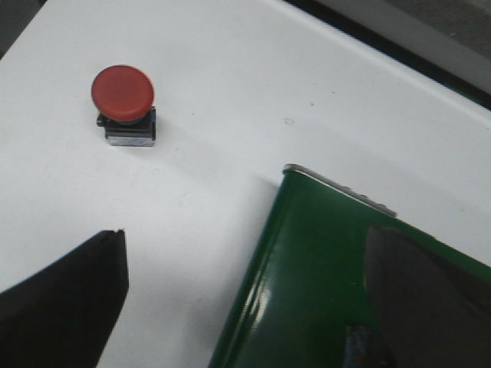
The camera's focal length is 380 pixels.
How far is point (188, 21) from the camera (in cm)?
34.9
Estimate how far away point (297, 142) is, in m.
0.338
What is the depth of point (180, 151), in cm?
31.5
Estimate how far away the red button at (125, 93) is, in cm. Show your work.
Actual size ~ 3.8 cm
Edges: (91, 93), (153, 93)
Size in the image = 153 - 91 = 62 px
Depth = focal length * actual size / size in the image = 380 * 3.8 / 62 = 23.3 cm
